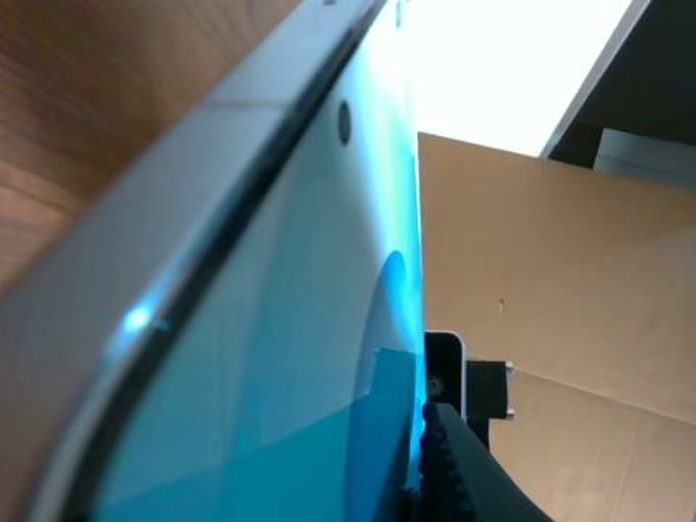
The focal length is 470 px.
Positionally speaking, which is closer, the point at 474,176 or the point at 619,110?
the point at 619,110

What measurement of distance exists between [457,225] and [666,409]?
20.13 inches

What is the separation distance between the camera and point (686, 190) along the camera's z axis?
843 mm

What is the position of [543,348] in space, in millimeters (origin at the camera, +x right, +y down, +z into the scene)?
(375, 169, 884)

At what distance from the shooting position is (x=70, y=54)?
0.307 m

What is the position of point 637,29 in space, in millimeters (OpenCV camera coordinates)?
(390, -312, 607)

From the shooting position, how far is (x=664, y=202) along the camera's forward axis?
33.51 inches

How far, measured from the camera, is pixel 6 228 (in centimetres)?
30.0

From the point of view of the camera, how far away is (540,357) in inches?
34.81

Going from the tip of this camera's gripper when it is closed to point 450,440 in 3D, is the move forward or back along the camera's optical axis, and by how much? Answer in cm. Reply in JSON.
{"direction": "back", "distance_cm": 2.1}

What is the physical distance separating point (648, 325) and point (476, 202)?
1.301ft

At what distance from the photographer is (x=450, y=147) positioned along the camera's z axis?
3.207 feet

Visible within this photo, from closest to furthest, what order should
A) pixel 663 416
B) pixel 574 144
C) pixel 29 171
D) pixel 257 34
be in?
pixel 29 171 → pixel 257 34 → pixel 663 416 → pixel 574 144

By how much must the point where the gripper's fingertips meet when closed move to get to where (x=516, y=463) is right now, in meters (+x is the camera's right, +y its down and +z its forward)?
(0.317, 0.352, 0.781)

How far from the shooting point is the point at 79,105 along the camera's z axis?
0.325 m

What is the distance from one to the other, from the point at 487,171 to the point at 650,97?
30.7 cm

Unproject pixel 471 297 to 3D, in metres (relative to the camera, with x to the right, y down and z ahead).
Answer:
(0.248, 0.074, 0.930)

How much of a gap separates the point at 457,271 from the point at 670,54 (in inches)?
19.63

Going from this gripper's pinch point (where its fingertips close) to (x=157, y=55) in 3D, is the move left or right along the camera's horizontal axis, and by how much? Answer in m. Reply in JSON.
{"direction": "left", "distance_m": 0.155}

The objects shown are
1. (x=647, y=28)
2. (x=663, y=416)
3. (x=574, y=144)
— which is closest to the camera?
(x=647, y=28)

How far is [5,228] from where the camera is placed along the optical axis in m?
0.299

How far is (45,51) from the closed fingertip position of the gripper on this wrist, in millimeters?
314

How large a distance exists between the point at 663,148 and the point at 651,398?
0.480m

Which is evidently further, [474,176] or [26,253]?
[474,176]

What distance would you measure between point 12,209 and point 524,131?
0.785m

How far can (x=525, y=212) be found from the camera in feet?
3.019

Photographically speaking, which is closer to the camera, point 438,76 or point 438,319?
point 438,76
